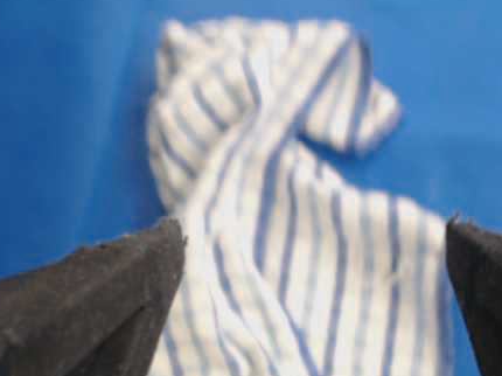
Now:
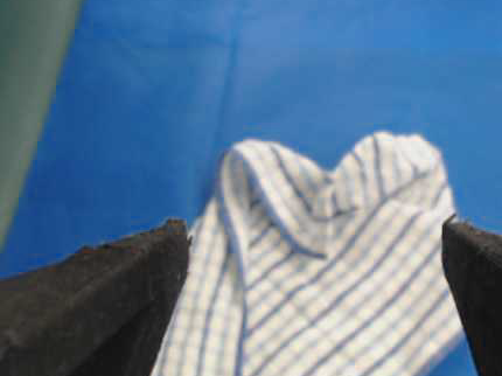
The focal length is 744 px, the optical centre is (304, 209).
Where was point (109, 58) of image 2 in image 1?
out of view
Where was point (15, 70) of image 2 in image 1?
out of view
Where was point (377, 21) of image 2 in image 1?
out of view
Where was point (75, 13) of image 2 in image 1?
out of view
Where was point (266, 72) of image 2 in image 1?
out of view
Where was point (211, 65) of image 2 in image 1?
out of view
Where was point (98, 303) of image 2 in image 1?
on the gripper
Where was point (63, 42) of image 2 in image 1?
out of view
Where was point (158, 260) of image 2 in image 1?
on the gripper
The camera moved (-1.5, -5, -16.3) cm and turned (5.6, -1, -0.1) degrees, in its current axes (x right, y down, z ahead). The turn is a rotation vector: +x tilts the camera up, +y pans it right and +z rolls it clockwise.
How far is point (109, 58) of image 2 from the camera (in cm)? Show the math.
In image 1: out of view, so can't triangulate
Depth by eye: about 65.8 cm
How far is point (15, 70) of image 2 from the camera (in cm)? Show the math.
In image 1: out of view, so can't triangulate
Depth by eye: about 62.5 cm
